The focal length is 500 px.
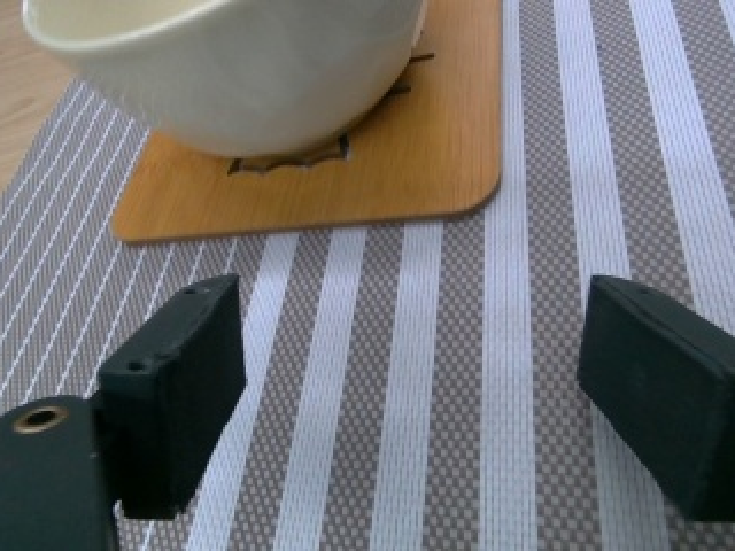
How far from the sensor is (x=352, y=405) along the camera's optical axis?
0.12m

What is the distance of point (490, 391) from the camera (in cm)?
11.3

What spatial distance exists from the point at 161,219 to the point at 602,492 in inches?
6.13

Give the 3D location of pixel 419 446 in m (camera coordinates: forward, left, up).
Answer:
(0.112, -0.012, -0.038)

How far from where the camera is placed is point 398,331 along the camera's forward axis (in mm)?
128

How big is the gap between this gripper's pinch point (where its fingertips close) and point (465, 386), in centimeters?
2.3

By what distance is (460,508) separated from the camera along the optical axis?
0.10 metres

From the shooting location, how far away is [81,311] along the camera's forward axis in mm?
173

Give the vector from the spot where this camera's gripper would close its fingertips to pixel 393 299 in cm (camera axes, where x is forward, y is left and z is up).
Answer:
(2.0, 0.3, 0.0)

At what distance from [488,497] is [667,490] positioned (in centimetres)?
4.0

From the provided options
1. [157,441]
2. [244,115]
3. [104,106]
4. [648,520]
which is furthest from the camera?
[104,106]

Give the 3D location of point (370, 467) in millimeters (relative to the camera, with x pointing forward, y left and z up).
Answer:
(113, -1, -43)

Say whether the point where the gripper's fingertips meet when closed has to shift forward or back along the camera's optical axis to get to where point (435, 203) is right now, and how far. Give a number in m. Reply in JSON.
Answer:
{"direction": "forward", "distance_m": 0.028}

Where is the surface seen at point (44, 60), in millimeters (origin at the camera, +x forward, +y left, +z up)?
(296, 192, 128)

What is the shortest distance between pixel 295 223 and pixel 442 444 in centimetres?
7.9

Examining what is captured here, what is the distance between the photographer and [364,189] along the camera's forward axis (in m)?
0.15

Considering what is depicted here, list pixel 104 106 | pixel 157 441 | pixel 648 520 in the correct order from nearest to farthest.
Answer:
pixel 157 441 → pixel 648 520 → pixel 104 106

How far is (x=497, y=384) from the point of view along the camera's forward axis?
0.370 feet

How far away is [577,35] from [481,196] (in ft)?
0.23

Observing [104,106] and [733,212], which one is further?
[104,106]

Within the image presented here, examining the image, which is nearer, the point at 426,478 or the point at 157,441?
the point at 157,441

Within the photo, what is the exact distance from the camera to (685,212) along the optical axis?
0.12 m

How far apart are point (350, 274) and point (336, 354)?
0.02 metres

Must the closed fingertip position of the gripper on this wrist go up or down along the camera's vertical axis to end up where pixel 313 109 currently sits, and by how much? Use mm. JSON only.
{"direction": "up", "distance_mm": 53}

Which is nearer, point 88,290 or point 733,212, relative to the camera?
point 733,212

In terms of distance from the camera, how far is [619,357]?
0.08 m

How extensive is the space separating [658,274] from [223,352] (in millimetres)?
96
